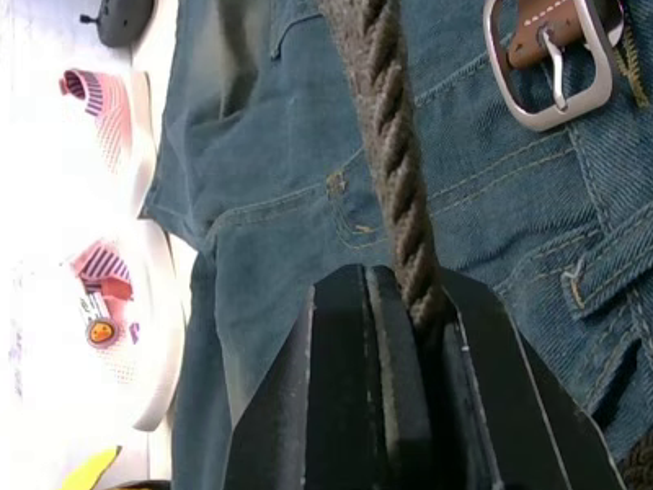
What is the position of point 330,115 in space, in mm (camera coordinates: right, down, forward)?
(2, -57, 281)

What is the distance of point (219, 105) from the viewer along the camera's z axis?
1.391 feet

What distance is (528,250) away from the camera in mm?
169

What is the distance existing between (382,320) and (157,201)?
494 millimetres

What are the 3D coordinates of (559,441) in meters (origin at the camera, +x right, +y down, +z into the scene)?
(0.022, 0.019, 0.060)

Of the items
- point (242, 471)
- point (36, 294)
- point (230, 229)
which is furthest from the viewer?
point (36, 294)

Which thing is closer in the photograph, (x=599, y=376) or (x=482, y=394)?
(x=482, y=394)

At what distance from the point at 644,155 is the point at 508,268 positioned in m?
0.051

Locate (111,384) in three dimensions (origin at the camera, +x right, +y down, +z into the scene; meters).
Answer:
(-0.185, 0.121, 0.564)

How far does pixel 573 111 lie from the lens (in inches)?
6.18

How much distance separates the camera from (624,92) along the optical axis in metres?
0.145

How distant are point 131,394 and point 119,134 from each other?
0.238 m

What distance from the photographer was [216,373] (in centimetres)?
38.9

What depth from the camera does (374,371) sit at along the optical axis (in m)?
0.066

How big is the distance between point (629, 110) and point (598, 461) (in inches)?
4.26

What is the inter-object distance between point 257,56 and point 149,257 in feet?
0.692

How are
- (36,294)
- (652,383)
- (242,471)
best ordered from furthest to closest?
(36,294), (652,383), (242,471)

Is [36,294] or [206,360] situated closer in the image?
[206,360]

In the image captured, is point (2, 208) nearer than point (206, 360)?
No

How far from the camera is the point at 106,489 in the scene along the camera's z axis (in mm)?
423

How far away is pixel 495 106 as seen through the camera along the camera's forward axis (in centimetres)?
18.6

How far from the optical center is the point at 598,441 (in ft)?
0.200
